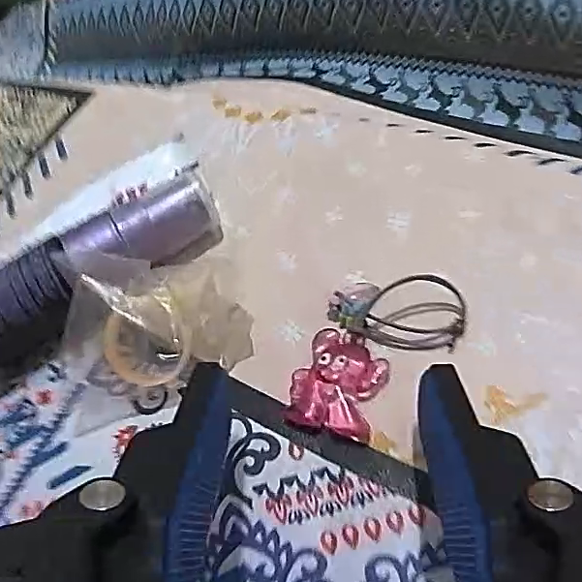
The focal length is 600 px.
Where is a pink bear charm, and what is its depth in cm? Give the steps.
Location: (343, 375)
Opposite edges: (324, 429), (353, 334)
Span in pixels = √((353 − 324)² + (429 − 334)²) = 99 px
True span ≈ 2.5 cm
Distance = focal length × true span / span in pixels = 600 × 2.5 / 99 = 15.2 cm
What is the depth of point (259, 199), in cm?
18.4
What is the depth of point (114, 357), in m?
0.156
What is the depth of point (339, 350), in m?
0.149
